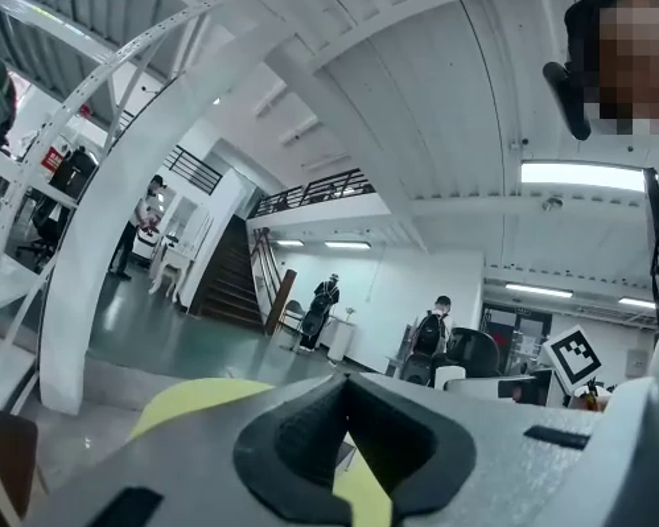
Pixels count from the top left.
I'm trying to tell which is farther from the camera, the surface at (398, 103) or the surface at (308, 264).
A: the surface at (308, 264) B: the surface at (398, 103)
A
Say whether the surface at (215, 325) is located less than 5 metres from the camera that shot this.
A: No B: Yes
B
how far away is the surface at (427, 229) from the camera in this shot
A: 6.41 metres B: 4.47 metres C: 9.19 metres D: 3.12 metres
D
